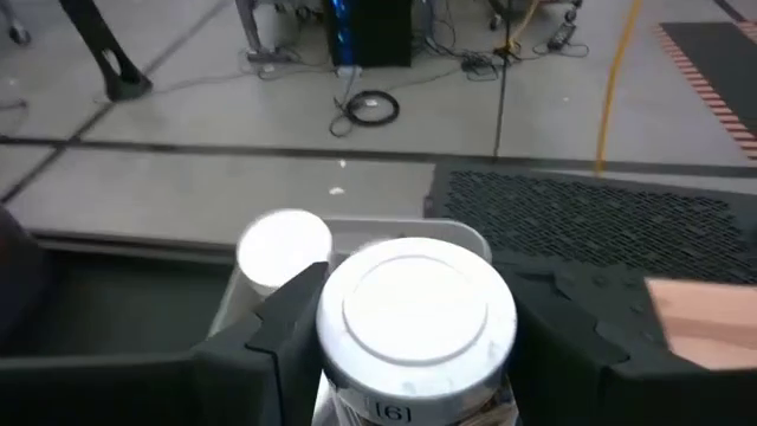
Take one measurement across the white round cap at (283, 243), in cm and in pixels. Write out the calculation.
Actual size: about 4.5 cm
Edges: (240, 269), (323, 221)
Size in pixels = sqrt((323 - 240)^2 + (269 - 221)^2) = 96 px
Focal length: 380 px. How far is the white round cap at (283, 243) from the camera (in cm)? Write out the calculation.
Distance from the camera = focal length * actual size / size in pixels = 380 * 4.5 / 96 = 17.8 cm
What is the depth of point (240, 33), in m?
2.706
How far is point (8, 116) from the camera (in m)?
2.154
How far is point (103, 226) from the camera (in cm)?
152.3
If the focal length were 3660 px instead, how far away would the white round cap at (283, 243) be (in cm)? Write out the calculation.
Distance from the camera = focal length * actual size / size in pixels = 3660 * 4.5 / 96 = 171.6 cm
